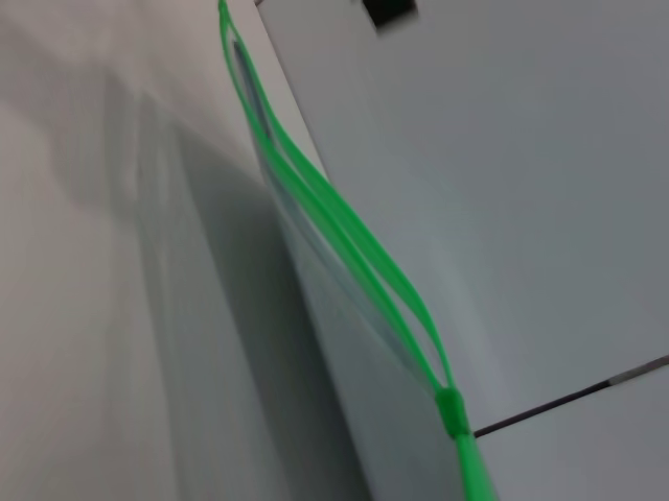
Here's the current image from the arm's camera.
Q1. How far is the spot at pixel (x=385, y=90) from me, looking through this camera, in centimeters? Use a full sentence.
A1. The range from the camera to the spot at pixel (x=385, y=90) is 49.1 centimeters.

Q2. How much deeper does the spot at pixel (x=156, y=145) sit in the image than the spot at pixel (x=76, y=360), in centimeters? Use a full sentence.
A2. Measured from the camera, the spot at pixel (x=156, y=145) sits behind the spot at pixel (x=76, y=360) by 10.0 centimeters.

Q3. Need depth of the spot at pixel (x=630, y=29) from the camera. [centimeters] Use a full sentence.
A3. The depth of the spot at pixel (x=630, y=29) is 41.7 centimeters.

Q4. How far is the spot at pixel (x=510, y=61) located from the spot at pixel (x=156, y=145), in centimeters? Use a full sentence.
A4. The Euclidean distance from the spot at pixel (x=510, y=61) to the spot at pixel (x=156, y=145) measures 26.2 centimeters.

